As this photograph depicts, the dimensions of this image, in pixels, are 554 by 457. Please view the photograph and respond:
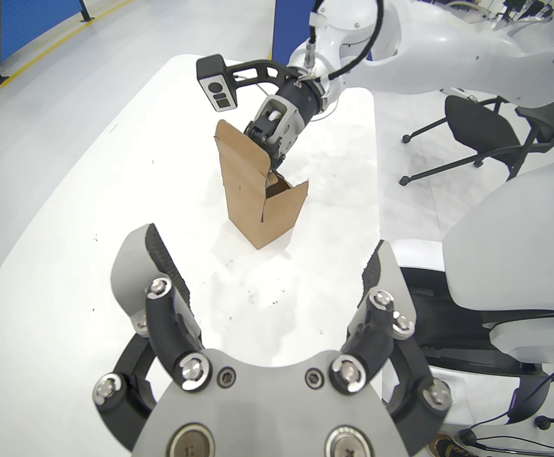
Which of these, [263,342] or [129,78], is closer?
[263,342]

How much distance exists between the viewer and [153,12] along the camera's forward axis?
92.26 inches

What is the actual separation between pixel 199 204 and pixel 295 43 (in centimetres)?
140.2

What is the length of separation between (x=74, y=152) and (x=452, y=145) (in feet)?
9.053

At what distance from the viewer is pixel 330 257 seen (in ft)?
1.108

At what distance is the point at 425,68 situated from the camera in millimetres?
237

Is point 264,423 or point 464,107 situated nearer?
point 264,423

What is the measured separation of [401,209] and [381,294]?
4.591 feet

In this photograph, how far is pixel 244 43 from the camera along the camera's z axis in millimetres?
2114

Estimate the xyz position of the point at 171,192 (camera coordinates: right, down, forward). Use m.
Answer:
(-0.176, -0.074, 0.371)

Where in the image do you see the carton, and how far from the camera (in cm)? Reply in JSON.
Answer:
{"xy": [259, 212], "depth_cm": 24.8}

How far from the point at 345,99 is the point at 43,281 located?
733 millimetres

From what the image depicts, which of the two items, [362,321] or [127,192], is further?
[127,192]

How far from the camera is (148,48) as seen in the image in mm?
1933

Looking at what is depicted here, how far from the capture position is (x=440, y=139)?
1.571 metres

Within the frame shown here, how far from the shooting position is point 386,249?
0.113 m

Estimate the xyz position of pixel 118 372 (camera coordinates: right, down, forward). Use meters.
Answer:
(-0.053, 0.048, 0.068)

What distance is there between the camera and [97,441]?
0.206 m
